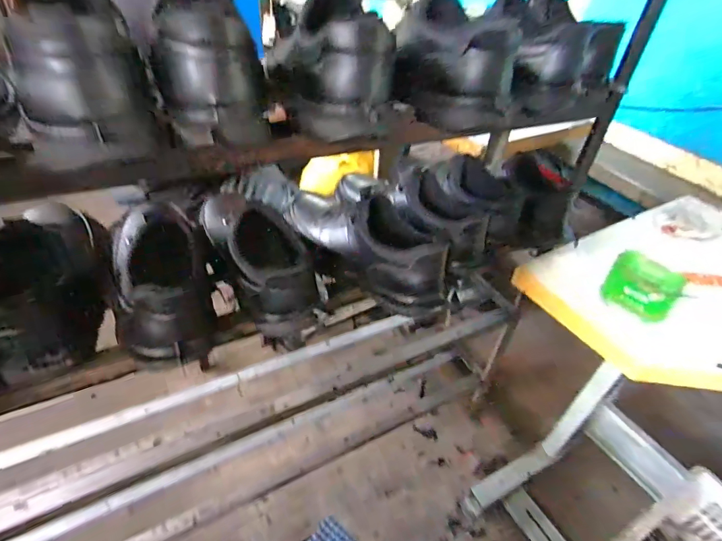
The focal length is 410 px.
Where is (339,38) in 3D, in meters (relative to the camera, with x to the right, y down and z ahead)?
(-0.017, -0.187, 0.325)

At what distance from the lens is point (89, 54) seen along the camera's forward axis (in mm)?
260

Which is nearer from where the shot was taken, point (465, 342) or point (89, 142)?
point (89, 142)

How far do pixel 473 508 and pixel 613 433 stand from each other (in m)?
0.415

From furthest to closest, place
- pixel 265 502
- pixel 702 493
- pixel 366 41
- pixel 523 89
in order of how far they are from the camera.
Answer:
pixel 265 502, pixel 702 493, pixel 523 89, pixel 366 41

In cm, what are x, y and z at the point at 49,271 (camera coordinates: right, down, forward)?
(-36.3, 0.1, 48.7)

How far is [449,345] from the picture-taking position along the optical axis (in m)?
1.158

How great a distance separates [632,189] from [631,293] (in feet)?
2.159

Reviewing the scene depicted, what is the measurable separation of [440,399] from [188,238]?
1.019 metres

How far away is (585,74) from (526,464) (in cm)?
109.3

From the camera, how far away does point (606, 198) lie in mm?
1295

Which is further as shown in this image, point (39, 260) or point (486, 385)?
point (486, 385)

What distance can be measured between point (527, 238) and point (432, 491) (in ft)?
2.653

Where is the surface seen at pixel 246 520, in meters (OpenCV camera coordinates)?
(-0.286, 0.632, 1.049)

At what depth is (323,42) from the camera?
0.330 m

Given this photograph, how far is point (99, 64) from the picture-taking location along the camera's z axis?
26.7cm

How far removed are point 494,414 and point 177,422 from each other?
868 mm

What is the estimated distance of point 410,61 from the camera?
41.0cm

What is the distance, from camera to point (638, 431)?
0.982 meters

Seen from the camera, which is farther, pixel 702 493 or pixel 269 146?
pixel 702 493

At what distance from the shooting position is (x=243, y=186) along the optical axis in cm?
102.2

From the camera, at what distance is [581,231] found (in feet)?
6.435

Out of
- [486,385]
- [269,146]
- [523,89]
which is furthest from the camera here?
[486,385]
